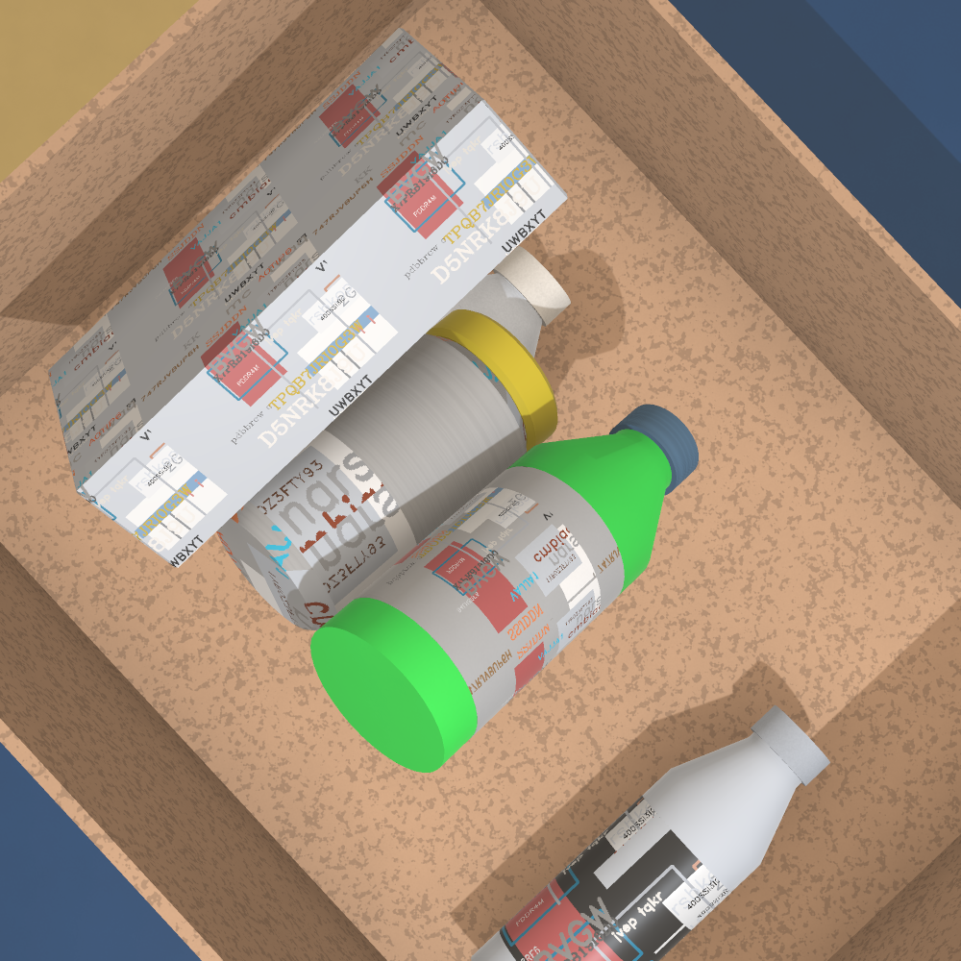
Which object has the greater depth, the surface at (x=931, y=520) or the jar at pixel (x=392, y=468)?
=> the surface at (x=931, y=520)
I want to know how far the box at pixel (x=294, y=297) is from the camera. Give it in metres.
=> roughly 0.493 m
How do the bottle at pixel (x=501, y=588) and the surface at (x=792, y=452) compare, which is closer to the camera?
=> the bottle at pixel (x=501, y=588)
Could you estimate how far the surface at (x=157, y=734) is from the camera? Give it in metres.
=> roughly 0.635 m
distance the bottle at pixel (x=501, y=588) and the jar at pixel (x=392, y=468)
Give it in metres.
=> roughly 0.058 m
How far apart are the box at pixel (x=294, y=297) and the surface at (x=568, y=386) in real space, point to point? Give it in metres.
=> roughly 0.197 m
